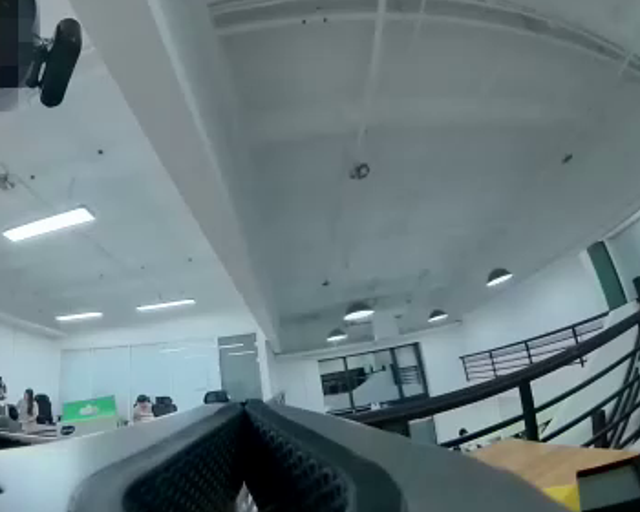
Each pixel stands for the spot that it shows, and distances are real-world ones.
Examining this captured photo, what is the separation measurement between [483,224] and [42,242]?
308.31 inches

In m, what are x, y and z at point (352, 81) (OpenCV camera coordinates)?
(0.354, -1.580, 2.358)

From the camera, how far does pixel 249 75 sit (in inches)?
80.75

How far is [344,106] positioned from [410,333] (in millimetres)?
6950

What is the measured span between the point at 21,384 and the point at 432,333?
10926mm

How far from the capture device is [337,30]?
1895 mm

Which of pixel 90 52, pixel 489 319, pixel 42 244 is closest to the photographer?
pixel 90 52

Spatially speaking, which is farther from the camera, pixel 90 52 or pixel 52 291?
pixel 52 291

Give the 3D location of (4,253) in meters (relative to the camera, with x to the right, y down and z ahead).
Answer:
(-5.216, -0.106, 2.740)

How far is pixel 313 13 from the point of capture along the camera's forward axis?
62.65 inches

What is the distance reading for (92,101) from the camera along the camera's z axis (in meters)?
1.701

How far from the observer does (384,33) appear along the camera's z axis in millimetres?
1997

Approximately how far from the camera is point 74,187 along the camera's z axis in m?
2.391

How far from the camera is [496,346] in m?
6.470

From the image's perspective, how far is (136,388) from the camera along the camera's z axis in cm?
475.4

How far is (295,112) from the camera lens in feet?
8.272

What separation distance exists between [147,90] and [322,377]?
303.07 inches

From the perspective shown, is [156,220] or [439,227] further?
[439,227]

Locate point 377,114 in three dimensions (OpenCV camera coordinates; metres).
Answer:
(0.639, -1.445, 2.760)

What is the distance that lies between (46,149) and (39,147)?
84mm

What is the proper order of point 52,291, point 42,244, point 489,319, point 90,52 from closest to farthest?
point 90,52 → point 42,244 → point 52,291 → point 489,319

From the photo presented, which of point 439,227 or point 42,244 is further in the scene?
point 439,227

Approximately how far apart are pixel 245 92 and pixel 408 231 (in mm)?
3719
